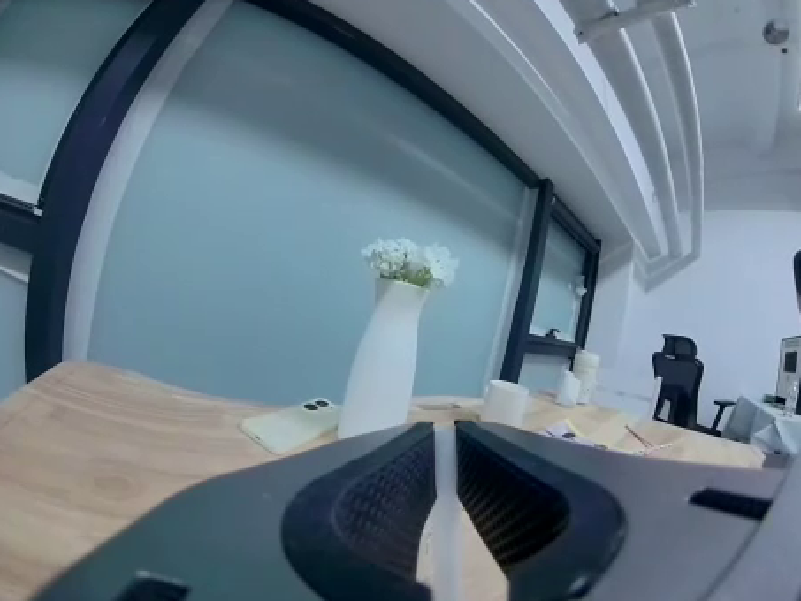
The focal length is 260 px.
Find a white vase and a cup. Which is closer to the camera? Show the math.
White vase: pixel (381, 386), depth ≈ 32.0 cm
Cup: pixel (506, 398), depth ≈ 47.8 cm
Depths: 32.0 < 47.8
Answer: white vase
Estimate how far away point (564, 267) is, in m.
1.696
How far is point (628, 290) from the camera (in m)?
1.647
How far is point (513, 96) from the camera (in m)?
0.839
